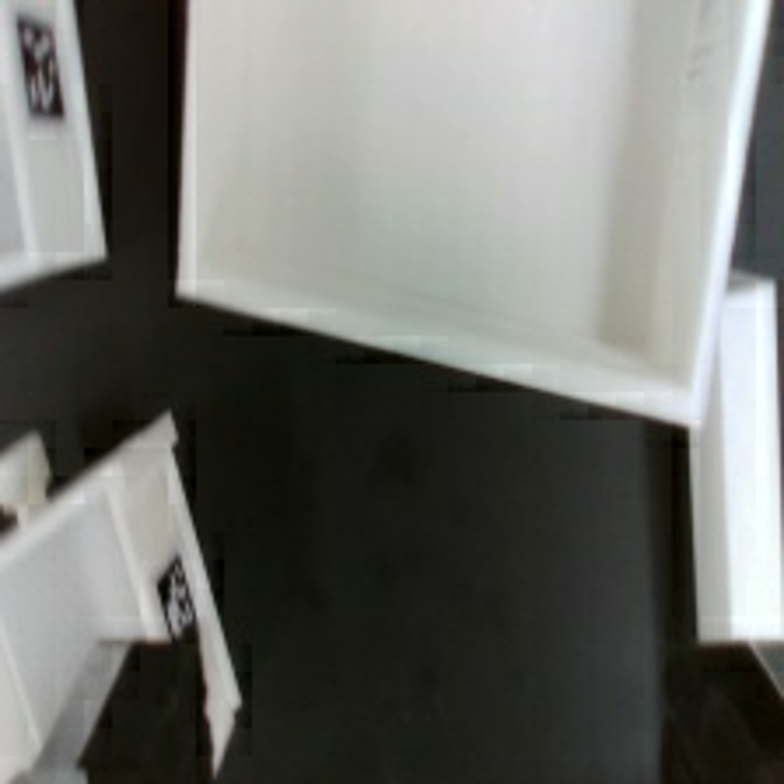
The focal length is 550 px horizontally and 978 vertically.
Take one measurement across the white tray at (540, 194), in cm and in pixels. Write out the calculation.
True size ≈ 11.7 cm
Opposite edges: (182, 188), (731, 212)
Apparent size = √((731 − 182)² + (212 − 188)²) = 550 px
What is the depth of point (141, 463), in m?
0.233
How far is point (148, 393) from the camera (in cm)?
25.0
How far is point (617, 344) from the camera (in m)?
0.141
